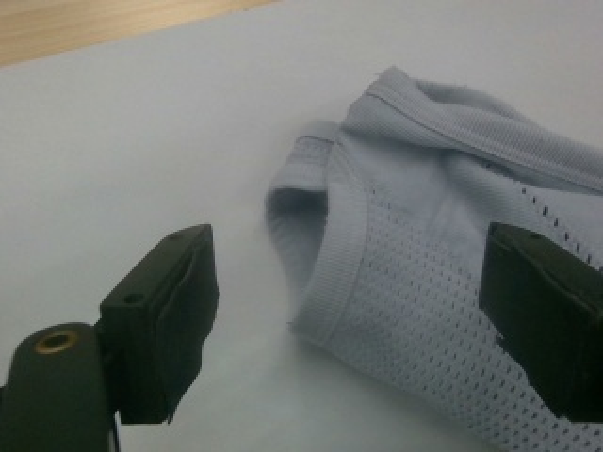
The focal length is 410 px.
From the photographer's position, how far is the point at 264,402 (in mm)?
155

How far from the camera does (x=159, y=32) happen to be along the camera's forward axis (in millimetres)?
253

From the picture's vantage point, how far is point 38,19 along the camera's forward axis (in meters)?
0.283

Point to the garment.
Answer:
(438, 245)

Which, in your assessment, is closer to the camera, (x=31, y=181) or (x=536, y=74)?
(x=31, y=181)

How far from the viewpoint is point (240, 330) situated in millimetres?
168

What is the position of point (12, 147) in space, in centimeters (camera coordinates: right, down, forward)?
(-14.3, -3.9, 20.3)

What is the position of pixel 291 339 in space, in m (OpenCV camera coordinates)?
(-0.004, 0.047, 0.168)

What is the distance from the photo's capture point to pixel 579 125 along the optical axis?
0.248m

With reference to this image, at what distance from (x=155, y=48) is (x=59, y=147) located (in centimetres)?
8.6

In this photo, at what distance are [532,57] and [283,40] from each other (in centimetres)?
17.1

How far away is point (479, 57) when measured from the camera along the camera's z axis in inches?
10.67

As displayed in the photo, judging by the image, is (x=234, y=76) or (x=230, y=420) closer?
(x=230, y=420)

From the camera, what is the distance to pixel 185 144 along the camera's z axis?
213mm

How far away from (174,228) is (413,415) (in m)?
0.129

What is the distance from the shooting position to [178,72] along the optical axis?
0.237m

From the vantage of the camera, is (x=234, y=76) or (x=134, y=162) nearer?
(x=134, y=162)
